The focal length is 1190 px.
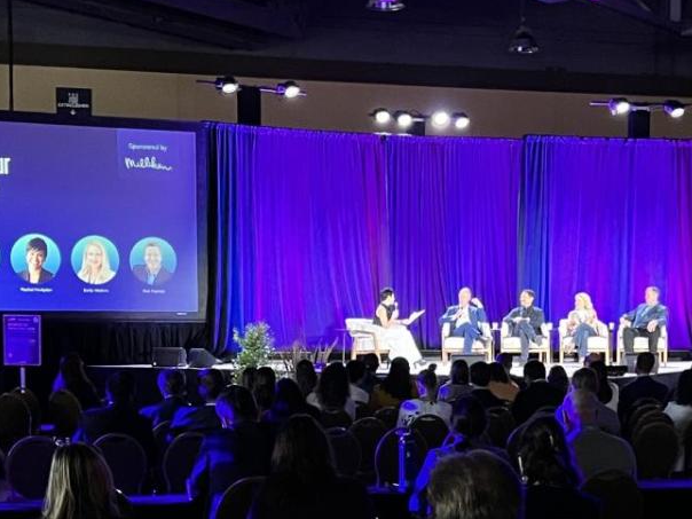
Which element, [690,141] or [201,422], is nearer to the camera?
[201,422]

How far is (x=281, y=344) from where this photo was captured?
16104mm

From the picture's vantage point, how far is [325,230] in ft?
54.2

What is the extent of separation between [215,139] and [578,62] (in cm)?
685

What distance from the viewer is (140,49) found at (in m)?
17.4

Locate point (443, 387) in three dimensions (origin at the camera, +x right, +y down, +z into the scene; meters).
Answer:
(0.68, 0.89, 8.21)

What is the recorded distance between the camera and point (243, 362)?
13.0 metres

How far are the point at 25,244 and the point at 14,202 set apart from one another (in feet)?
1.63

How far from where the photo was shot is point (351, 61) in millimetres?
18351

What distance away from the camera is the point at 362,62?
18.4 metres

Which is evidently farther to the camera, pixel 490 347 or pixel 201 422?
pixel 490 347

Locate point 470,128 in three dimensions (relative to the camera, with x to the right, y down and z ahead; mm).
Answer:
(1977, -2075, 18826)

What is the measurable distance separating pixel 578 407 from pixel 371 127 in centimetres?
1213

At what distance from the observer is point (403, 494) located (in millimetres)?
5489

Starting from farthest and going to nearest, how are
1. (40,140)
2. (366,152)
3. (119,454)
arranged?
(366,152) → (40,140) → (119,454)

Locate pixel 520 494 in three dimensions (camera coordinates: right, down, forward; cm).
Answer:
(33, 44, 221)

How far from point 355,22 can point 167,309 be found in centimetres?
617

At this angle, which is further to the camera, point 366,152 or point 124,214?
point 366,152

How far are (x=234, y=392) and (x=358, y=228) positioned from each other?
11.2m

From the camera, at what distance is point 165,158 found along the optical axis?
14511mm

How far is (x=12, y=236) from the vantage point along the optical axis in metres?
13.7

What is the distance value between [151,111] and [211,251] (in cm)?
302

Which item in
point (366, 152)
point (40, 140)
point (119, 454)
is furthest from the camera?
point (366, 152)
